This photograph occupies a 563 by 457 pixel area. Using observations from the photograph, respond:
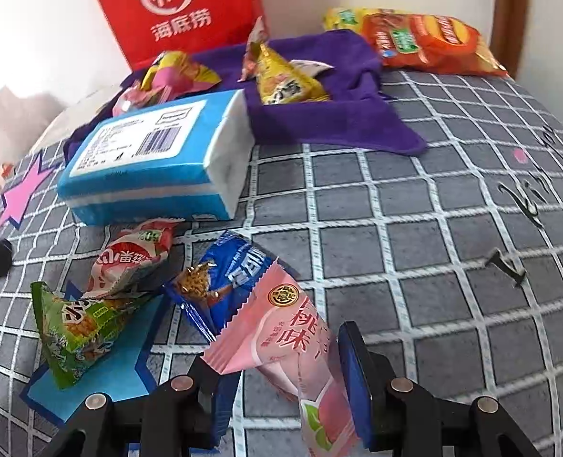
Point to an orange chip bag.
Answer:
(425, 44)

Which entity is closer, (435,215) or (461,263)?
(461,263)

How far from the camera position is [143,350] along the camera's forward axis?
15.1 cm

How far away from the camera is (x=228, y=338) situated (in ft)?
0.304

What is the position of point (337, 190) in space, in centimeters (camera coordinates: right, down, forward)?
(3.9, -2.7, 20.2)

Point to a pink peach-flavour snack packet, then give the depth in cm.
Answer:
(287,349), 9.2 cm

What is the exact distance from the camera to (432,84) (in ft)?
0.931

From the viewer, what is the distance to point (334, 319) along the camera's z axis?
147 mm

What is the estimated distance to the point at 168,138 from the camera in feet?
0.590

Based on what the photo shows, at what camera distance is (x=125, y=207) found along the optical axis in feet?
0.667

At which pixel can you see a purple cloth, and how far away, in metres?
[334, 120], 0.218 metres

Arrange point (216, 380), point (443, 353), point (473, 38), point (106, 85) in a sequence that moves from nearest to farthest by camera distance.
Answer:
point (216, 380) → point (443, 353) → point (473, 38) → point (106, 85)

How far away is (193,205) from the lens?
0.628 feet

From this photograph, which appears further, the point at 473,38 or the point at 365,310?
the point at 473,38

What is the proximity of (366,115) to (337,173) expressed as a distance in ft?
0.174

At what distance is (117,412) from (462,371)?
15.0 cm

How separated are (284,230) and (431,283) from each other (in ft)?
0.315

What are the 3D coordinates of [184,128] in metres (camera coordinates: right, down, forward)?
(-0.065, -0.068, 0.182)

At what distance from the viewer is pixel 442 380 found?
11.4 cm

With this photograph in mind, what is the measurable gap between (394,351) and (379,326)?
0.016 metres
